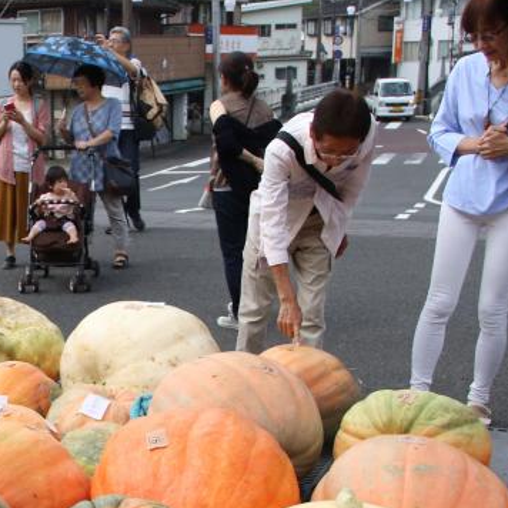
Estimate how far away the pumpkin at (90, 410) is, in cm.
292.8
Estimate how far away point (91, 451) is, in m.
2.580
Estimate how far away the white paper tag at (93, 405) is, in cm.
288.9
